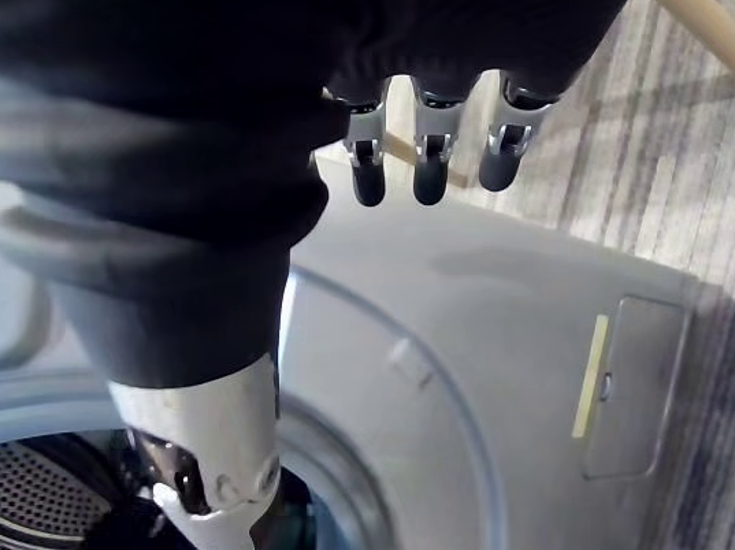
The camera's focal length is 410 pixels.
Please report the distance between the lens and point (501, 200).
A: 330.9 centimeters
B: 190.1 centimeters
C: 109.2 centimeters
D: 62.7 centimeters
D
Say how far point (231, 542) is from point (507, 300).
A: 220.7 centimeters
B: 22.0 centimeters
C: 47.4 centimeters
D: 102.3 centimeters
B
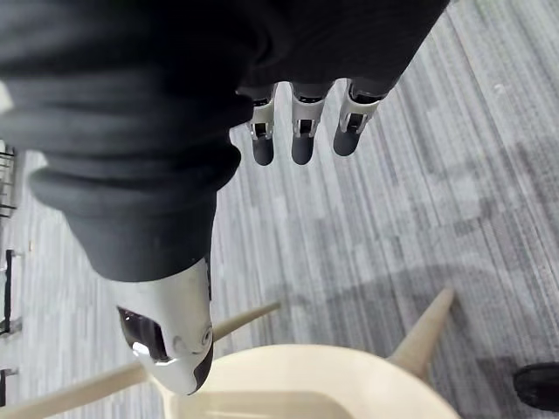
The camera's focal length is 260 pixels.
Please report the distance between the lens and point (337, 287).
A: 31.5 centimeters
B: 65.5 centimeters
B
Say how far point (283, 254) is from point (394, 259).
A: 65.0 centimeters
B: 30.0 centimeters
B
